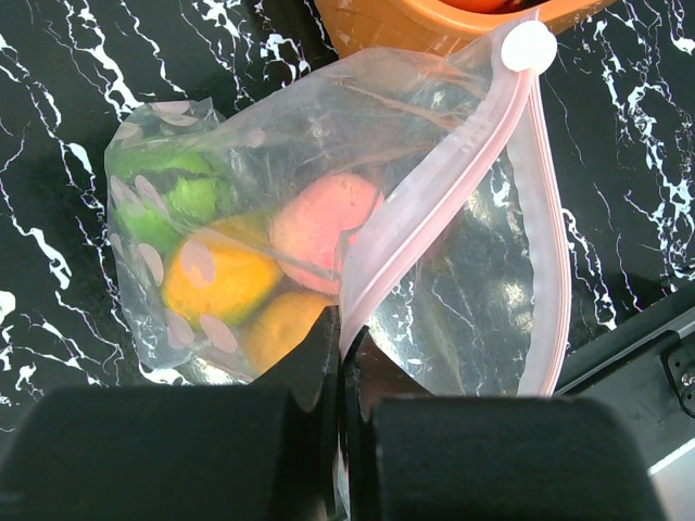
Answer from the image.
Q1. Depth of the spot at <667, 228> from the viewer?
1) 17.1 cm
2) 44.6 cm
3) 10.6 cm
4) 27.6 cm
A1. 2) 44.6 cm

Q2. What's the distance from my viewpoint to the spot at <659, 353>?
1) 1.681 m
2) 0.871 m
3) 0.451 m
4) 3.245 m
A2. 3) 0.451 m

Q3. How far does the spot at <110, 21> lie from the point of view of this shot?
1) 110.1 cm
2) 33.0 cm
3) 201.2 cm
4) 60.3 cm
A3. 2) 33.0 cm

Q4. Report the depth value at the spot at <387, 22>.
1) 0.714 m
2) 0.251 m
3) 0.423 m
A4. 2) 0.251 m

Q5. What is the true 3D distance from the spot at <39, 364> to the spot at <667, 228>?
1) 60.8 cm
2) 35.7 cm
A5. 1) 60.8 cm

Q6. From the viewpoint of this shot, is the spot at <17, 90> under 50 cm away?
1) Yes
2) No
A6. 1) Yes

